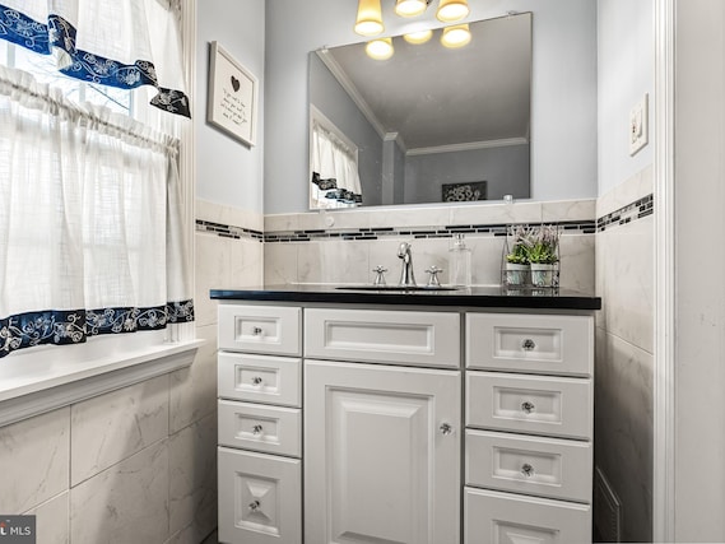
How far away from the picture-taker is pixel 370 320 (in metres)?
1.17

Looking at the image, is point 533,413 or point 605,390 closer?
point 533,413

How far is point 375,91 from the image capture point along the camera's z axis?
187 cm

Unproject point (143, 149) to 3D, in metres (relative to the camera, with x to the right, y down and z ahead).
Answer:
(-0.66, -0.37, 1.23)

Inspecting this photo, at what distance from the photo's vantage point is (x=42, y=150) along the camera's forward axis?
94cm

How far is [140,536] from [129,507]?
117 millimetres

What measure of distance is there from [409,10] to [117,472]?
196 centimetres

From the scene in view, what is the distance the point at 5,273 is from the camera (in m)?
0.84

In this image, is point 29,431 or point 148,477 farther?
point 148,477

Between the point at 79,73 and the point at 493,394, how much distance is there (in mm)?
1307

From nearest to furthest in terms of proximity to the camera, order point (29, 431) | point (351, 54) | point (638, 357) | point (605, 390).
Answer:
point (29, 431), point (638, 357), point (605, 390), point (351, 54)

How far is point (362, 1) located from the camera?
1748 millimetres

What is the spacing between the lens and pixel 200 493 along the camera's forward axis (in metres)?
1.51

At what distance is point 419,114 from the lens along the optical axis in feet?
5.98

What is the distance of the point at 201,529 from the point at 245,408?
2.08 ft

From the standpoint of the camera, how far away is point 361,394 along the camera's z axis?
1183mm

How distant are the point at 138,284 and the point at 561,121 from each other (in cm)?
164

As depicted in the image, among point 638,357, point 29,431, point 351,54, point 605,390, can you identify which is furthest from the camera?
point 351,54

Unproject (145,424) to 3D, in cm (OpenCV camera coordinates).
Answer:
(-67, 47, 126)

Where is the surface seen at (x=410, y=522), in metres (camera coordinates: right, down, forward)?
(0.13, 0.69, 1.14)

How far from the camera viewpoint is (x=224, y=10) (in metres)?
1.69

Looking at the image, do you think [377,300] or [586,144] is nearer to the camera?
[377,300]

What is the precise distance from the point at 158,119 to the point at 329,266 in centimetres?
91
